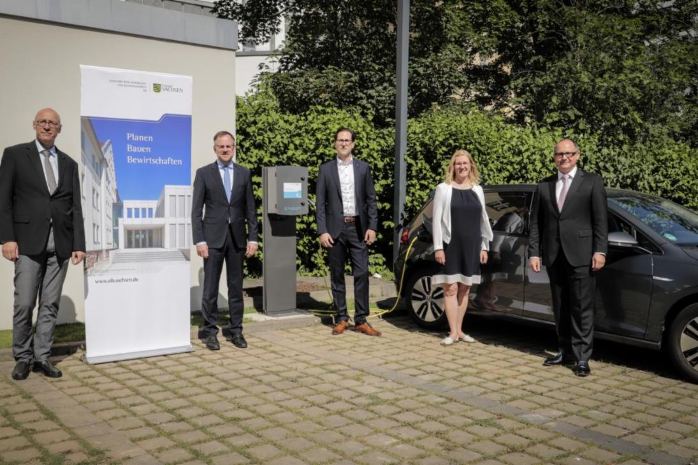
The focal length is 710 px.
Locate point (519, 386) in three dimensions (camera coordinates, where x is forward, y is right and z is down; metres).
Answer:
(5.90, 1.42, 1.29)

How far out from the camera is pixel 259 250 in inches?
400

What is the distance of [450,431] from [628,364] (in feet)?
9.13

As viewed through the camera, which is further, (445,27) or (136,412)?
(445,27)

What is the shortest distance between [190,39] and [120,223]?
319cm

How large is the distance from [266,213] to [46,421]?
4.08 metres

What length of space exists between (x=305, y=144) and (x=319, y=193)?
9.01ft

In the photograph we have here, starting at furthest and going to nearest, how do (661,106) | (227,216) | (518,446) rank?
(661,106) → (227,216) → (518,446)

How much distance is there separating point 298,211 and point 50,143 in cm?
318

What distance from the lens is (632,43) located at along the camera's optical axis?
20.8 meters

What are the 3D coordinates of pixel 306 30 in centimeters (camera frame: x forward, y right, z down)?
(2070, -125, -589)

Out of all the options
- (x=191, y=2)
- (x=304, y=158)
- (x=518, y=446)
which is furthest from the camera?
(x=191, y=2)

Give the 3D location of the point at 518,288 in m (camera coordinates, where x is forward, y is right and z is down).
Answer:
(7.25, 1.73, 0.57)

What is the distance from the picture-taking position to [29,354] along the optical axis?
5977 millimetres

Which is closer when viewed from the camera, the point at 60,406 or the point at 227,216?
the point at 60,406

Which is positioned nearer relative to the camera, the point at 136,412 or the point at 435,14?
the point at 136,412

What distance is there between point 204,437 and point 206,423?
293mm

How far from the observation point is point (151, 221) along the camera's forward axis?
6594mm

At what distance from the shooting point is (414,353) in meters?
7.08

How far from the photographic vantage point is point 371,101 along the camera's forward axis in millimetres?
18938

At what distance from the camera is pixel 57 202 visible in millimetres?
5980

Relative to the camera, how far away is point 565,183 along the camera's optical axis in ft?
21.5

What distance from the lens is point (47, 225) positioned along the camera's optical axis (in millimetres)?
5898
